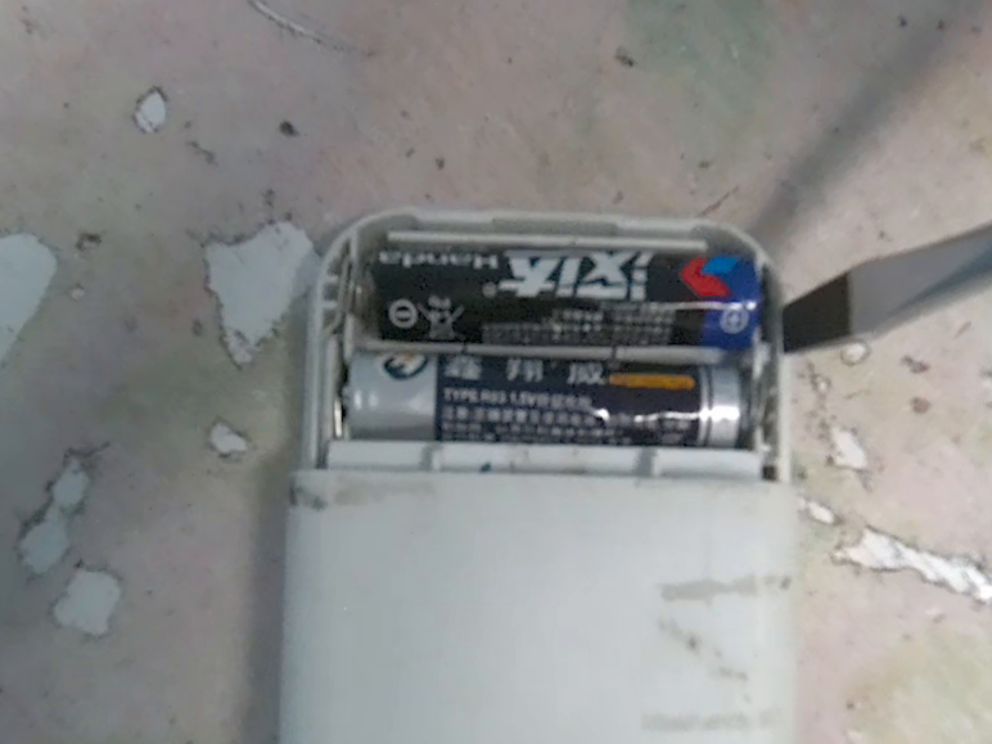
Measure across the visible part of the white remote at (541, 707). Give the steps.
Physical size ≈ 5.3 cm
Edges: (279, 706), (793, 709)
Size in pixels = √((793 − 279)² + (709 − 706)²) = 514 px
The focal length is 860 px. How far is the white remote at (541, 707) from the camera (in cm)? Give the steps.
Depth = focal length × physical size ÷ size in pixels = 860 × 5.3 ÷ 514 = 8.9 cm
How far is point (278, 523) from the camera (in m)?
0.105
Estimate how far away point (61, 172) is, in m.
0.109
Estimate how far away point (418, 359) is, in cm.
9.4
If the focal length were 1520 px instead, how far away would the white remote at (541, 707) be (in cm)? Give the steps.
Depth = focal length × physical size ÷ size in pixels = 1520 × 5.3 ÷ 514 = 15.7 cm
